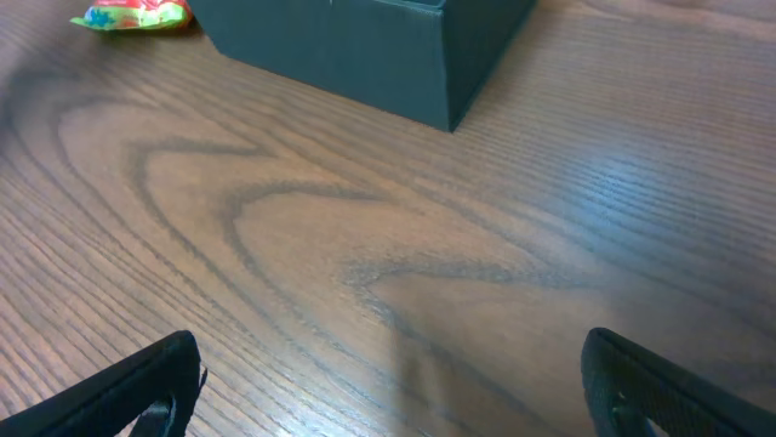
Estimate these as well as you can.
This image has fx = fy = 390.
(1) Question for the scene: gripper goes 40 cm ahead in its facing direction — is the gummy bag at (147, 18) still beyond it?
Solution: No
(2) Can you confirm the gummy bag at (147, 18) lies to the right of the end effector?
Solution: No
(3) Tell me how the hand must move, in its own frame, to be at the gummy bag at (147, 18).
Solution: Left by 20.0 cm, up by 8.6 cm and forward by 29.1 cm
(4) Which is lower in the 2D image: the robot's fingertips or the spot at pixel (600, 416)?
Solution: The spot at pixel (600, 416)
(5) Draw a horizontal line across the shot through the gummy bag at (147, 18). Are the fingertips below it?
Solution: Yes
